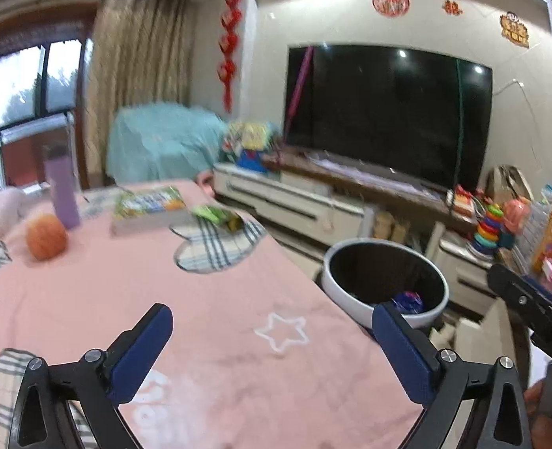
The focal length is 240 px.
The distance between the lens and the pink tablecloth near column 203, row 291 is 0.30 m.
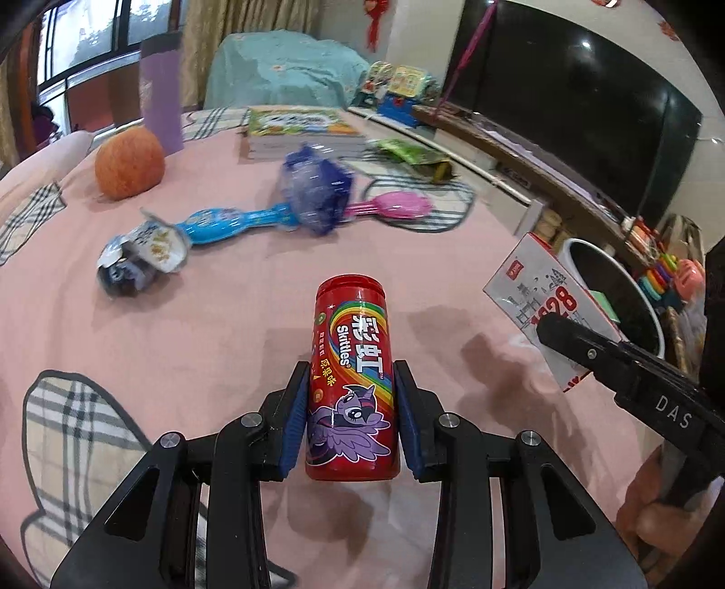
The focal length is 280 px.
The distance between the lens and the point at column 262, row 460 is 0.06 m.
